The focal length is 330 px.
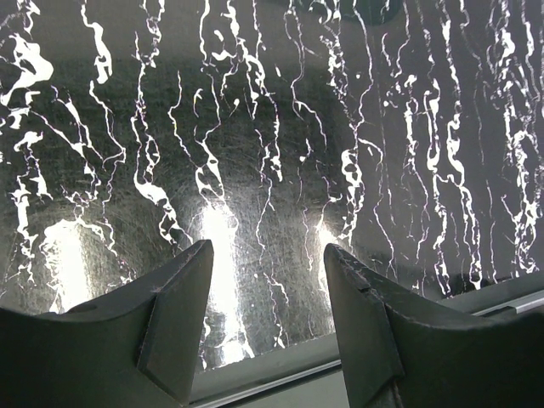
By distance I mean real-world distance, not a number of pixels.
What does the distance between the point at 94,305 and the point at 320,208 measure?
306mm

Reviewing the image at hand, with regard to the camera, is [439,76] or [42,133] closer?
[42,133]

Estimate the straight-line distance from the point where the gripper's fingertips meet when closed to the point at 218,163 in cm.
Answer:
19.3

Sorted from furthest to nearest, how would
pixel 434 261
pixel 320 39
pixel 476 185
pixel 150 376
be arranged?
1. pixel 476 185
2. pixel 434 261
3. pixel 320 39
4. pixel 150 376

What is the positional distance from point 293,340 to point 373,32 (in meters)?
0.37

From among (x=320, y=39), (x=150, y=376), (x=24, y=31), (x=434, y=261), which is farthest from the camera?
(x=434, y=261)

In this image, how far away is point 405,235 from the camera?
1.342ft

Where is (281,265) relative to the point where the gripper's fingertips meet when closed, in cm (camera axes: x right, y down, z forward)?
(1.1, 4.2, 19.8)

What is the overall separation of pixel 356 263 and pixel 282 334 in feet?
0.85

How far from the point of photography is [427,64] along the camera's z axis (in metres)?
0.43

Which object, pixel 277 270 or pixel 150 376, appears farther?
pixel 277 270

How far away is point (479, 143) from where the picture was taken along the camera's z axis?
1.516 feet

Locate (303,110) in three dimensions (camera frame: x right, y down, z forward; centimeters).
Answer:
(3.2, -10.6, 36.0)

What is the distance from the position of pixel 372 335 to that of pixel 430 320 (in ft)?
0.06

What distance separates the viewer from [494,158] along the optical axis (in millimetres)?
473

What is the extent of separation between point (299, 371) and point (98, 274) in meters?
0.23

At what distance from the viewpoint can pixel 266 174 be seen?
0.34 meters

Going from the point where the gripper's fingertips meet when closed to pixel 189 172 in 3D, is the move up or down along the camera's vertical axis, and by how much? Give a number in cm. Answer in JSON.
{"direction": "up", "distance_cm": 5.2}

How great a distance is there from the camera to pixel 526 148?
0.50 metres

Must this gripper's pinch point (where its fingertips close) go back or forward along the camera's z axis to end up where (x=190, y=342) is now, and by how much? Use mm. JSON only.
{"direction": "back", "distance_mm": 37}

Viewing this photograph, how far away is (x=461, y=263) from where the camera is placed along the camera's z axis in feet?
1.46

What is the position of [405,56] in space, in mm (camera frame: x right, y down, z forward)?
(168, -191, 416)

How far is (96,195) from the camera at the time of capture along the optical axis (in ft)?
0.93

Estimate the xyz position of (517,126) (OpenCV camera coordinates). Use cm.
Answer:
(36.8, -12.2, 49.3)

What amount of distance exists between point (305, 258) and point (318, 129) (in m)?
0.14

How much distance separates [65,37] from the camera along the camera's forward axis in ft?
0.91

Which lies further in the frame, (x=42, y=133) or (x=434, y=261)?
(x=434, y=261)
